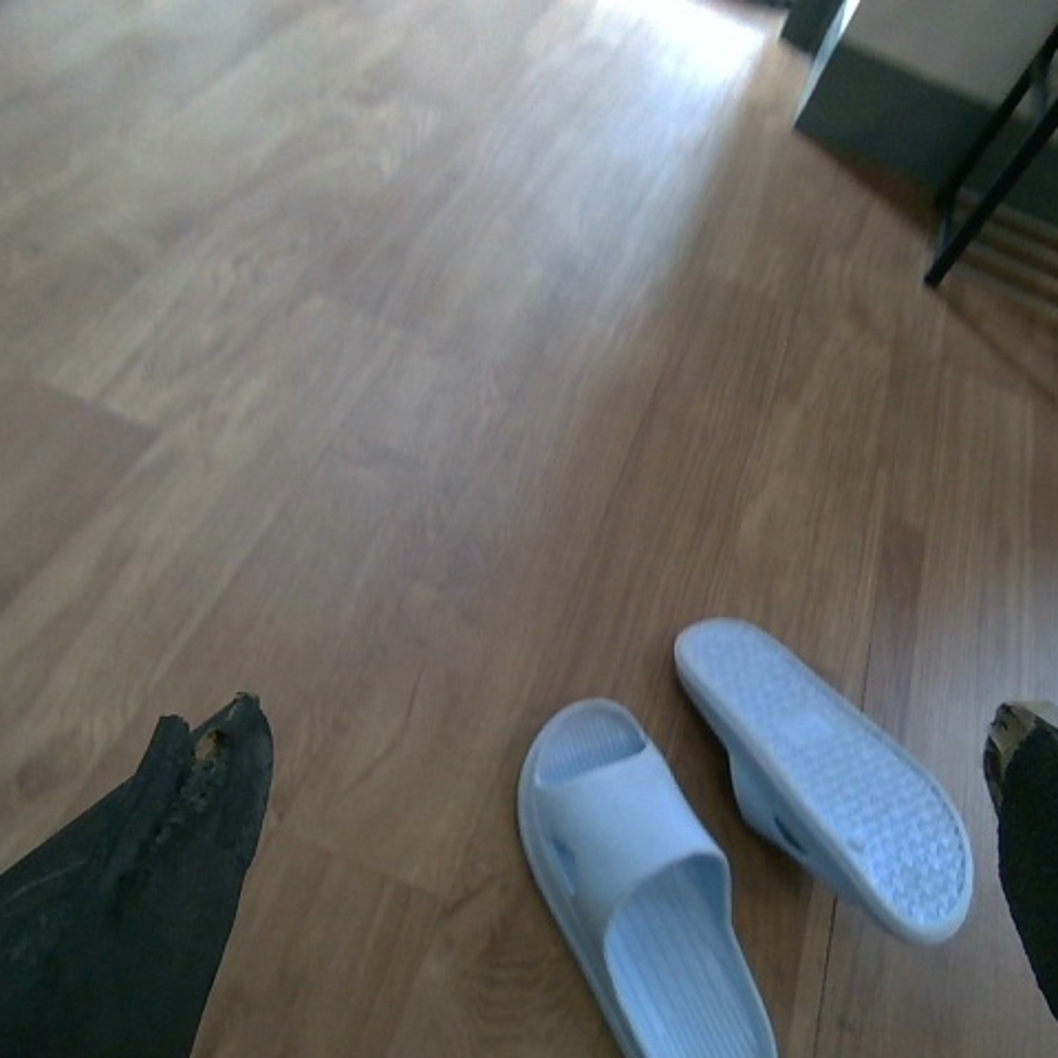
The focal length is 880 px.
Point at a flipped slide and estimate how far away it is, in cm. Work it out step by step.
Location: (823, 774)
Opposite edges: (675, 657), (968, 908)
Size in pixels = √((968 - 675)² + (908 - 657)²) = 386 px
Physical size ≈ 21.9 cm
Depth = focal length × physical size / size in pixels = 880 × 21.9 / 386 = 49.9 cm
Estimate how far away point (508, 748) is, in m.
0.55
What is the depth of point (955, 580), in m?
0.72
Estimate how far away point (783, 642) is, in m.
0.65
